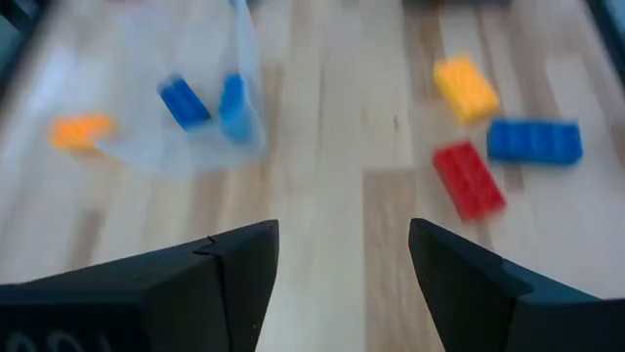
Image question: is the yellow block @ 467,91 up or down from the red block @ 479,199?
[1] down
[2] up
[2] up
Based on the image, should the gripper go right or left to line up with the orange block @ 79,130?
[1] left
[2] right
[1] left
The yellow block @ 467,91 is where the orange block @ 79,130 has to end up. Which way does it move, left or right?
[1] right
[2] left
[1] right
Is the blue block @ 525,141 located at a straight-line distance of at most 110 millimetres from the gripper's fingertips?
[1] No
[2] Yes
[1] No
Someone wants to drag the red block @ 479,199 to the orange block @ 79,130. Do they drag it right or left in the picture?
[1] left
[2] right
[1] left
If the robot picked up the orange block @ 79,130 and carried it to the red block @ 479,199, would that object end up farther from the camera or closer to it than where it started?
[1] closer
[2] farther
[1] closer
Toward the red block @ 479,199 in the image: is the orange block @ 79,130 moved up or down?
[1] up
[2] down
[2] down
